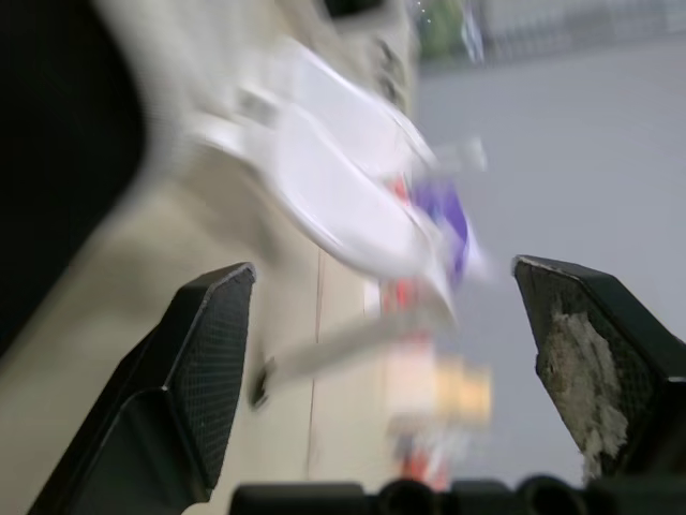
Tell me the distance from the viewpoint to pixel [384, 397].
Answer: Estimated at 387 millimeters.
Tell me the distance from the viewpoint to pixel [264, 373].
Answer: Estimated at 238 millimeters.
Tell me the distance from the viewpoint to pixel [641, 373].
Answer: Estimated at 60 millimeters.
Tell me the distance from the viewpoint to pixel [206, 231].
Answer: Estimated at 200 millimeters.
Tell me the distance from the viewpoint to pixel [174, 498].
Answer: Estimated at 68 millimeters.
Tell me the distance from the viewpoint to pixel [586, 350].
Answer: Estimated at 72 millimeters.
